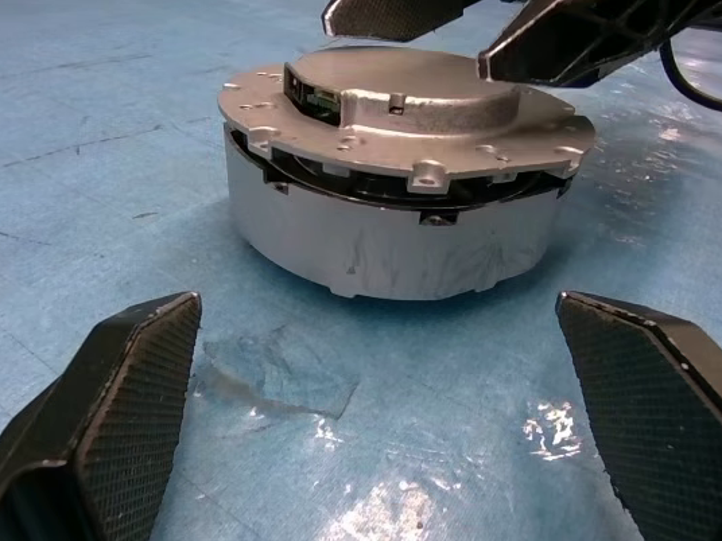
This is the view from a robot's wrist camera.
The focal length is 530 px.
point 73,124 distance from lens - 20.1 cm
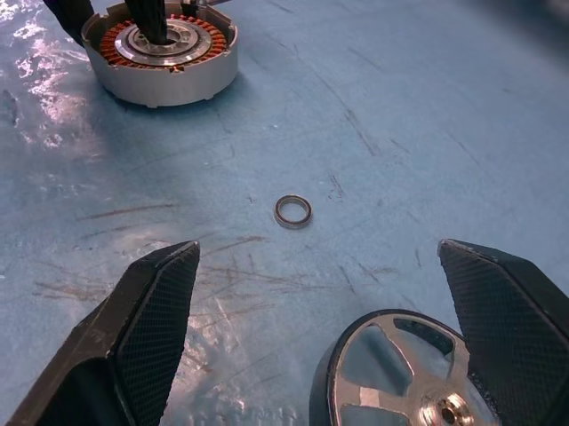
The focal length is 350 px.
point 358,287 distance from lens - 17.1 cm
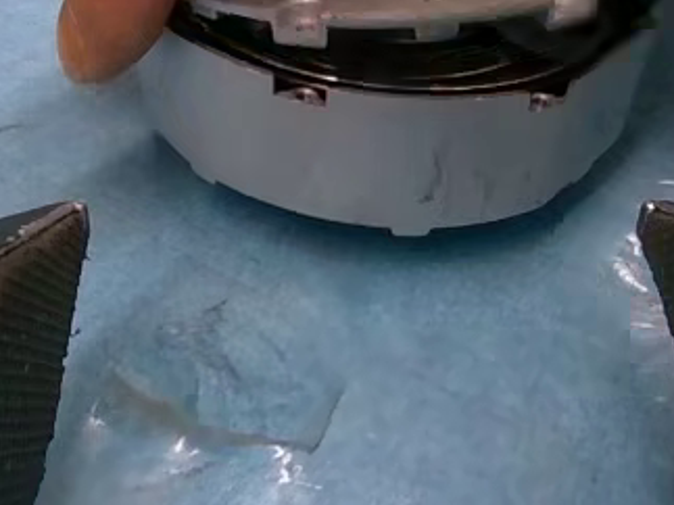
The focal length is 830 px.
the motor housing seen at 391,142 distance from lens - 11.6 cm
